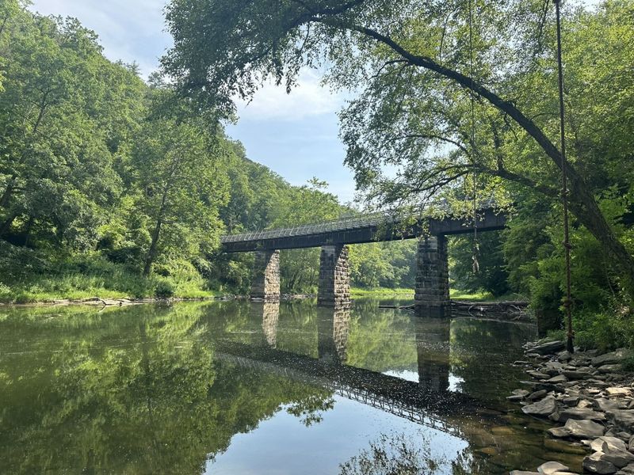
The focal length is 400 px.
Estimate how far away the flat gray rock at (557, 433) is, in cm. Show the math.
Edges: (547, 431), (569, 431)
Real size ≈ 35.1 cm
Size in the image = 569 - 547 = 22 px
Distance from the camera = focal length * real size / size in the image = 400 * 35.1 / 22 = 638.2 cm
